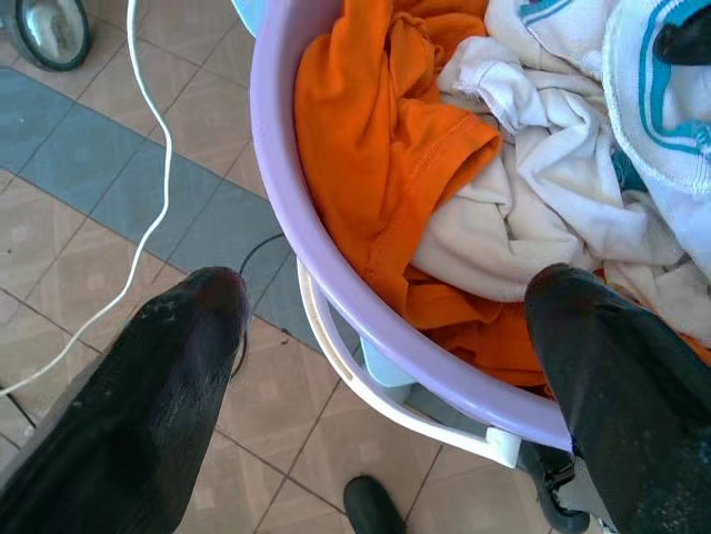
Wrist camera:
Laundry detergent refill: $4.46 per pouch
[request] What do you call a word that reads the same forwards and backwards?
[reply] A palindrome.
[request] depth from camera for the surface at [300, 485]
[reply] 717 millimeters
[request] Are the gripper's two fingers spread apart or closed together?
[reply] Spread apart, open.
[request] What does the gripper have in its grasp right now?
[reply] It isn't grasping anything.
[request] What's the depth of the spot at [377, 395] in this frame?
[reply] 203 millimeters
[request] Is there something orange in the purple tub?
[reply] Yes, orange fabric.
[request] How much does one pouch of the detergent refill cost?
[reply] $4.46
